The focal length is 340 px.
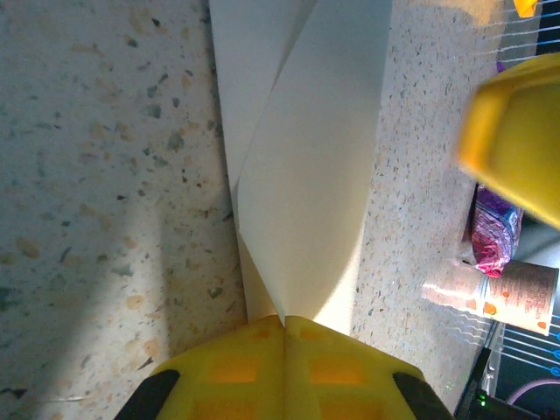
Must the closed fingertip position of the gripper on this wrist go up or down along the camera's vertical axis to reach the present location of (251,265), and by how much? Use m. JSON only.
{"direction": "up", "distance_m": 0.020}

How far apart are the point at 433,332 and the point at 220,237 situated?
0.222 meters

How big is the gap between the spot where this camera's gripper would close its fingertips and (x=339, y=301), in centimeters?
3.3

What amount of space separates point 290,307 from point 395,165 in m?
0.084

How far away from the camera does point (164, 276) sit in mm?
68

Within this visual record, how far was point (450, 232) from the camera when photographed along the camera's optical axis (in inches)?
9.36

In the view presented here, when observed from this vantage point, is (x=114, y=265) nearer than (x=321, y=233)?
Yes

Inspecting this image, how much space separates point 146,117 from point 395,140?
11.3 centimetres

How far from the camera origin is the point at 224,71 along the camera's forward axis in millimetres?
72

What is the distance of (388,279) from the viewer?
0.161 metres

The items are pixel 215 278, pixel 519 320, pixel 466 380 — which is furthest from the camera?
pixel 466 380

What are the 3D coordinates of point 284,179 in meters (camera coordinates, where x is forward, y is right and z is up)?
(0.087, 0.001, 0.008)

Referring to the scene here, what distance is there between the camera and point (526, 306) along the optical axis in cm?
35.9

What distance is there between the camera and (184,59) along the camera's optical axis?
0.065 metres

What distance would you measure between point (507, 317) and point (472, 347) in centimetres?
5.5

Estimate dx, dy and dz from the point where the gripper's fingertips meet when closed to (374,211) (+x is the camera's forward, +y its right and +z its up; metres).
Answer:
(0.045, 0.037, 0.034)

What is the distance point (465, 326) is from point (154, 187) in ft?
1.182

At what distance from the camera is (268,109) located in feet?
0.265

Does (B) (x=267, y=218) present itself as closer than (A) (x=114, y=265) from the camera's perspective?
No

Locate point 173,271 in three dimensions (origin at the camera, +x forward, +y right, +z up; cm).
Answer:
(7.0, -2.2, -1.3)

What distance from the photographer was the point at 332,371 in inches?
2.76

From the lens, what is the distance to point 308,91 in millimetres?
89

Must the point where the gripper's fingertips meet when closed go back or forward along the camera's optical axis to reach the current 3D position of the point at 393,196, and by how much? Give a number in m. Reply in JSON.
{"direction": "forward", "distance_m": 0.058}

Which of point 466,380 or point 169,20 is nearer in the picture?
point 169,20

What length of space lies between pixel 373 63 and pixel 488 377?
1.801 feet

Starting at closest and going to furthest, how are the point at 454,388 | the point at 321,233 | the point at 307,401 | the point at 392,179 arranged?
the point at 307,401
the point at 321,233
the point at 392,179
the point at 454,388

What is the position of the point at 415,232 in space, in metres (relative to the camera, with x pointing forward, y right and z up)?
(0.181, 0.072, -0.012)
